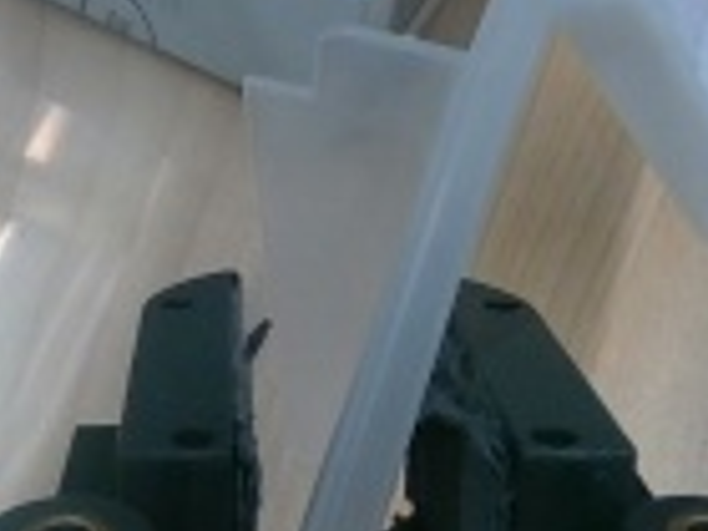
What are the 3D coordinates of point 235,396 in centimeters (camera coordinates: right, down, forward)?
(-1.0, 1.1, 8.8)

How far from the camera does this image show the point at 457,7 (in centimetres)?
22.0

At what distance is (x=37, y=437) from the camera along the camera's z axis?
0.176 meters

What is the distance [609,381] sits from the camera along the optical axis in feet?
0.612

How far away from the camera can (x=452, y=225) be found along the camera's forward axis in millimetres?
91

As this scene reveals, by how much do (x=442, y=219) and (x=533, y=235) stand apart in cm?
11.2

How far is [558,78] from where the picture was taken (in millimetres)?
217

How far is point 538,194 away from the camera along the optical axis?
20.5 centimetres

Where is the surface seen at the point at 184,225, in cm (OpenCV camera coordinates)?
(-3.1, -0.7, 19.8)

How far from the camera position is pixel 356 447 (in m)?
0.088

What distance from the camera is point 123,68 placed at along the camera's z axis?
0.703ft

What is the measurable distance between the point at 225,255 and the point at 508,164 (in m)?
0.055

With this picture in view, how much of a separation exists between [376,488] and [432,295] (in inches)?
0.63

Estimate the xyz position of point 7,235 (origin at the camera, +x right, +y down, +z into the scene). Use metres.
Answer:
(-0.063, -0.005, 0.195)

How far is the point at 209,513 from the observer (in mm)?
80
